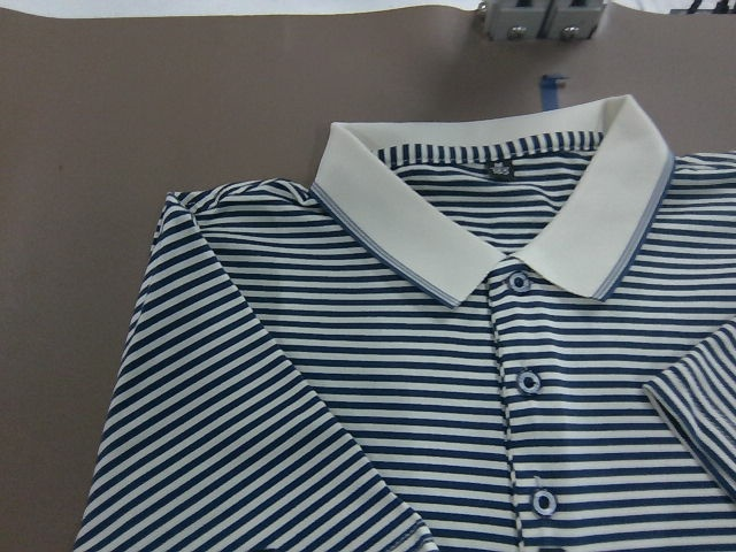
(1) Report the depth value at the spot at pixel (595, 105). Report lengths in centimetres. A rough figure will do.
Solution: 30
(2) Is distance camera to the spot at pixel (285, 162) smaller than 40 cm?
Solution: Yes
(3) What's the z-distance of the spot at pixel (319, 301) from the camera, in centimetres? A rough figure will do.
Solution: 26
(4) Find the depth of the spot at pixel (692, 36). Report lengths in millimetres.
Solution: 338
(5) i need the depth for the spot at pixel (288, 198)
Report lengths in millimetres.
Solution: 282
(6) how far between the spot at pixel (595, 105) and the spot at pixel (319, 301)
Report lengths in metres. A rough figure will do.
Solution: 0.19
